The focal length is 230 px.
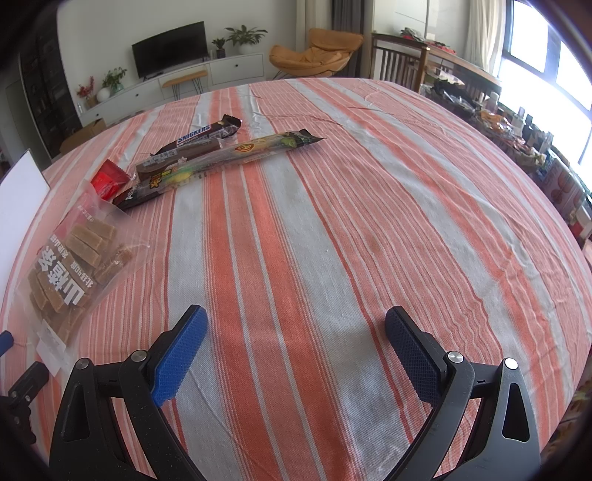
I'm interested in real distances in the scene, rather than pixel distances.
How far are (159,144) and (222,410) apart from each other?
309 millimetres

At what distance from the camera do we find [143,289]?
12.4 cm

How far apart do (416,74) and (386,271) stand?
6.310 feet

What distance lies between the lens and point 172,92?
6.121 ft

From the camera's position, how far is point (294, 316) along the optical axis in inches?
4.57

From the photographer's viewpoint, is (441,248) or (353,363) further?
(441,248)

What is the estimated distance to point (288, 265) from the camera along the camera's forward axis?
0.443 feet

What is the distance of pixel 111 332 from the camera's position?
10.5 cm

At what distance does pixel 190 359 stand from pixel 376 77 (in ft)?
8.090

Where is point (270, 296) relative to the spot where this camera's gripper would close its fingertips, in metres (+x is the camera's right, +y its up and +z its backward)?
(-0.013, 0.008, 0.006)

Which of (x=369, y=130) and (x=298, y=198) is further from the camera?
(x=369, y=130)

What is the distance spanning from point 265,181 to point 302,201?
0.039 metres

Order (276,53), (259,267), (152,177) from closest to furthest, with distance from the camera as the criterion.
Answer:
1. (259,267)
2. (152,177)
3. (276,53)

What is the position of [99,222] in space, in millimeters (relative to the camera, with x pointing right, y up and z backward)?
(-148, 17, -128)

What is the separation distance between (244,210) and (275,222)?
0.087ft

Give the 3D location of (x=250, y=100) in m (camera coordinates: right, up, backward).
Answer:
(-0.071, 0.242, -0.325)

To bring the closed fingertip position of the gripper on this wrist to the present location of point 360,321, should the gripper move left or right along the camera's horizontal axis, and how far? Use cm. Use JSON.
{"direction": "right", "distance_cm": 3.5}

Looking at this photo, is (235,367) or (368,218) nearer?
(235,367)

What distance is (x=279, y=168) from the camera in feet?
0.643

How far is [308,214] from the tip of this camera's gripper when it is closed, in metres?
0.066

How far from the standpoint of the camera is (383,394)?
8.8cm

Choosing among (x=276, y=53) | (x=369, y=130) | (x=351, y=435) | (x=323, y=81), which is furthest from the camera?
(x=276, y=53)

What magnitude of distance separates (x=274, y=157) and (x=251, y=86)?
328 millimetres

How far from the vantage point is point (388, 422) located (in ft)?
0.258

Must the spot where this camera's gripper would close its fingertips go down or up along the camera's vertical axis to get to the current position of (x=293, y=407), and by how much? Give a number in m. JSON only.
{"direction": "down", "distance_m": 0.040}

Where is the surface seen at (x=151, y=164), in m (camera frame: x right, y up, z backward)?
(-0.137, 0.078, -0.181)

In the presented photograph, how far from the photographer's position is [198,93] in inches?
77.23
